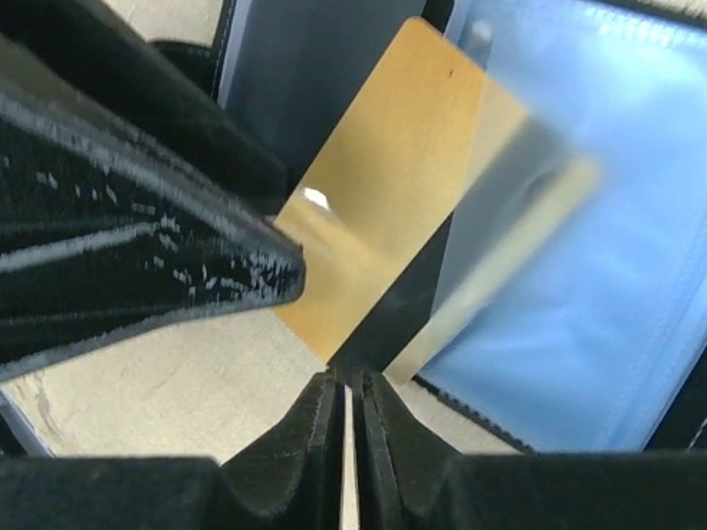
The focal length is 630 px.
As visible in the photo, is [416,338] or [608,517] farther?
[416,338]

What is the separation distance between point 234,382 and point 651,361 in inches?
5.33

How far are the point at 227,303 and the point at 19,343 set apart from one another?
0.127 ft

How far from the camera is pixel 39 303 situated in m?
0.116

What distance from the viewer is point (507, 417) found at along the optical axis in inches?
5.91

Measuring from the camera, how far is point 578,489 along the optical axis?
3.4 centimetres

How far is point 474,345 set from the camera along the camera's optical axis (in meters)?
0.151

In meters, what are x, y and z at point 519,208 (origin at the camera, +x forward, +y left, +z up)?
(0.138, -0.037, 0.012)

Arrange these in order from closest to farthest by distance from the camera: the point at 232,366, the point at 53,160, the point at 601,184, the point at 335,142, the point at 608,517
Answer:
the point at 608,517, the point at 53,160, the point at 601,184, the point at 335,142, the point at 232,366

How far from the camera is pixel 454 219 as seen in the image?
14.5 cm

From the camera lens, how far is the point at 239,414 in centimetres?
21.7

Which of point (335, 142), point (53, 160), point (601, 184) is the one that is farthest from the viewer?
point (335, 142)

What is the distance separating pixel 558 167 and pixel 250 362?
0.399 ft

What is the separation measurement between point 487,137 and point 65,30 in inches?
3.63

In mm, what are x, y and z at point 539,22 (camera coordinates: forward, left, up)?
(127, -38, 50)

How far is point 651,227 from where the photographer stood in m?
0.122

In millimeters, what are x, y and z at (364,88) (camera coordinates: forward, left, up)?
(146, -3, 42)

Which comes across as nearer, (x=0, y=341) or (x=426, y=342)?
(x=0, y=341)

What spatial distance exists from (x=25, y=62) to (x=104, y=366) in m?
0.189

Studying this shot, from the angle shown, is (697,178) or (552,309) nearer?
(697,178)

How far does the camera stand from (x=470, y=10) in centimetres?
13.2

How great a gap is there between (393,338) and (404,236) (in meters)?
0.027

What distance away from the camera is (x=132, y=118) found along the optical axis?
0.466ft
